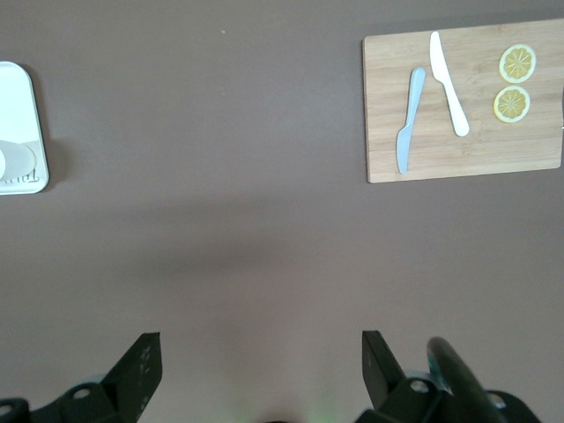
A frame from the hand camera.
Out of the surface at (548, 131) and the surface at (414, 385), the one further from the camera is the surface at (548, 131).
The camera is separated from the surface at (508, 317) by 646 mm.
Given the surface at (128, 384) and the surface at (318, 112), the farther one from the lens is the surface at (318, 112).
The depth of the surface at (525, 109) is 571 mm.
In this image, the depth of the surface at (77, 161) is roughly 602 mm.
